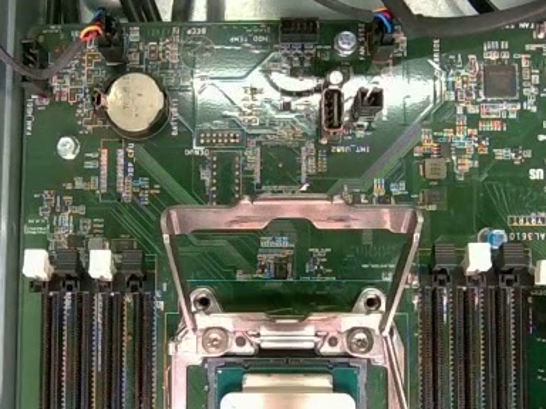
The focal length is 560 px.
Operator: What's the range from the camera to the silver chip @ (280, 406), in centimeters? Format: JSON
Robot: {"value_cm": 17}
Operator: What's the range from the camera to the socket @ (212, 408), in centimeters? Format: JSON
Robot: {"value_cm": 18}
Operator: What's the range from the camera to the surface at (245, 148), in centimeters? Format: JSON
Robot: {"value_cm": 19}
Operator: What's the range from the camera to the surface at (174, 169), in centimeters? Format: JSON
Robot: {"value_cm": 19}
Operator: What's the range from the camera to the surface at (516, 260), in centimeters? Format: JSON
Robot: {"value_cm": 17}
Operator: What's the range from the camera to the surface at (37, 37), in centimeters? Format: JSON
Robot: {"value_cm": 20}
